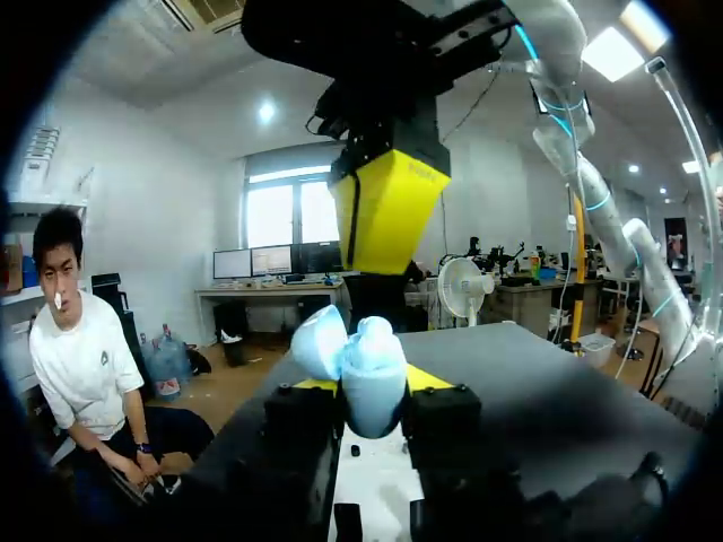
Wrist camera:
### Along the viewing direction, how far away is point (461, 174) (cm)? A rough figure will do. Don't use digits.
Two hundred seventy centimetres.

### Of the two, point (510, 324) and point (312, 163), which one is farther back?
Point (312, 163).

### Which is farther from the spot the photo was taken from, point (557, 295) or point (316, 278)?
Point (316, 278).

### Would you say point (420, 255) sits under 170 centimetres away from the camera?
No.

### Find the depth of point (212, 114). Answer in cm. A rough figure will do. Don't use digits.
One hundred seventy-five centimetres.

